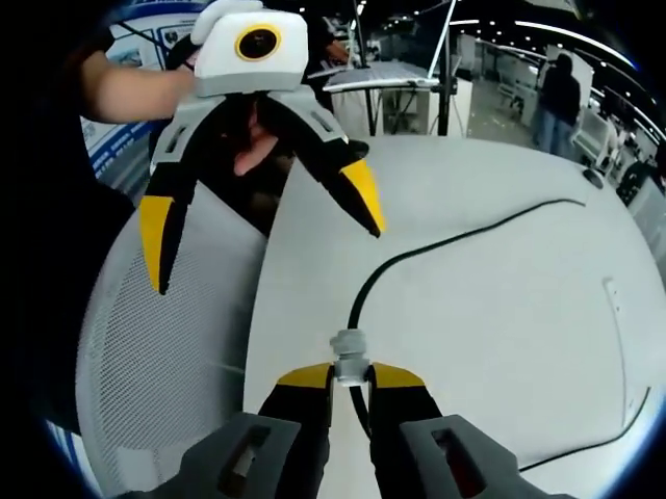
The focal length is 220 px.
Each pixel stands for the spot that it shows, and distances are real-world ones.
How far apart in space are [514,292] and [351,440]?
247 mm

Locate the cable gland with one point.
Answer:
[351, 355]

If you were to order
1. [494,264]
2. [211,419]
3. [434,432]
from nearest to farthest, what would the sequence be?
1. [434,432]
2. [211,419]
3. [494,264]

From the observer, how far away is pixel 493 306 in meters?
0.207

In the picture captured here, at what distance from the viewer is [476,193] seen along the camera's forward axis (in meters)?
0.318

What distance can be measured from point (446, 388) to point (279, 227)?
30.5 cm

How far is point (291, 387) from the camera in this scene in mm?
76

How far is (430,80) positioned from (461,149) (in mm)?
177

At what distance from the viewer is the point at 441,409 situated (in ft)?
0.515

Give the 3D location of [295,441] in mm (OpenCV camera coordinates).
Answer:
(-14, 52, 45)

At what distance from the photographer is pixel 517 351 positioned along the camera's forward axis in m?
0.169

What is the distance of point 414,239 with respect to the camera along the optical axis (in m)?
0.277

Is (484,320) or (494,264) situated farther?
(494,264)

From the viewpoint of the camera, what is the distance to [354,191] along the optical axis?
0.132 meters

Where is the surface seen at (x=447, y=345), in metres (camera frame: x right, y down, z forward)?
(0.106, 0.089, 0.193)

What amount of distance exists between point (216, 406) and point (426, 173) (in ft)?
1.588

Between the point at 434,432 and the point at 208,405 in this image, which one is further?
the point at 208,405

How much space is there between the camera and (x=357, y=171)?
13.1cm
